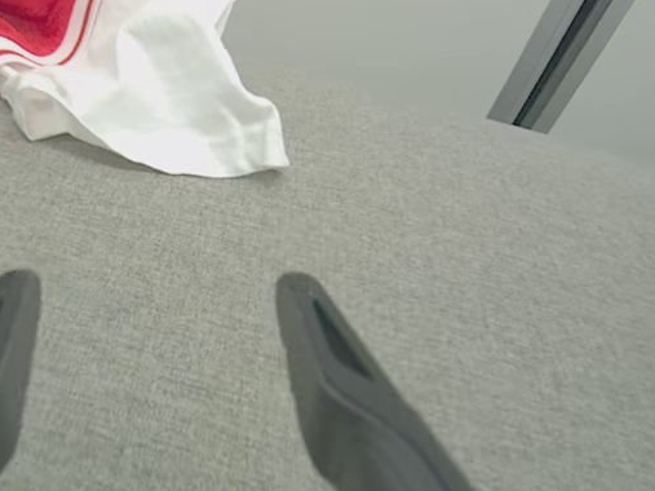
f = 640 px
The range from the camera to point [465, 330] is 225 millimeters.
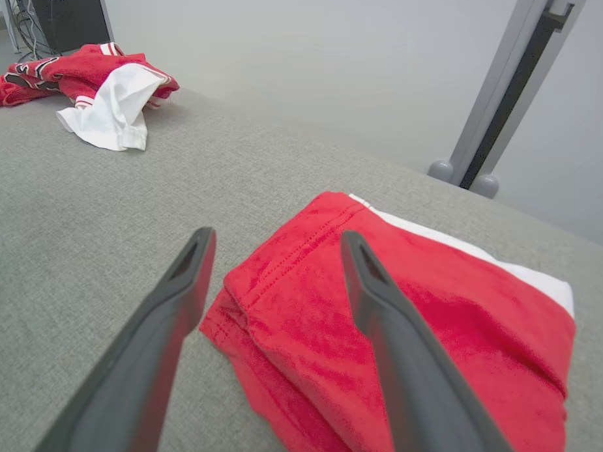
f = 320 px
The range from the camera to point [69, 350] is 161 millimeters.
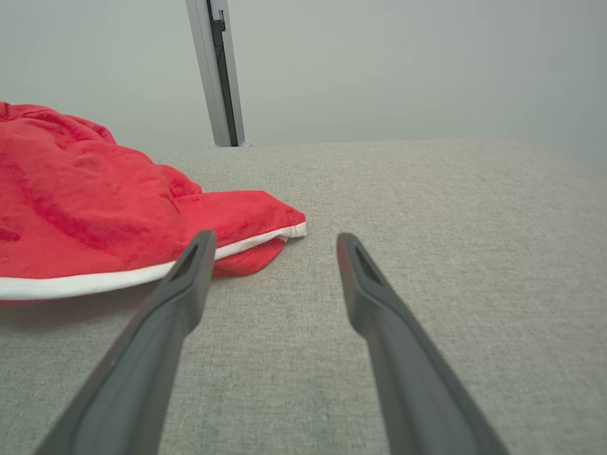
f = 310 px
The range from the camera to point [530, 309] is 185 millimeters.
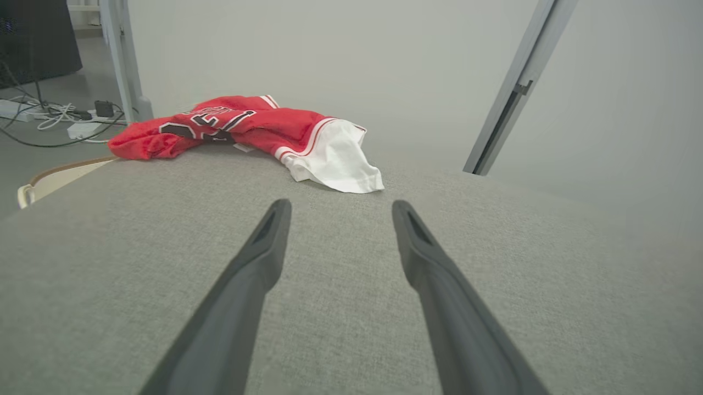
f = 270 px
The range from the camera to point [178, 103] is 808 millimeters.
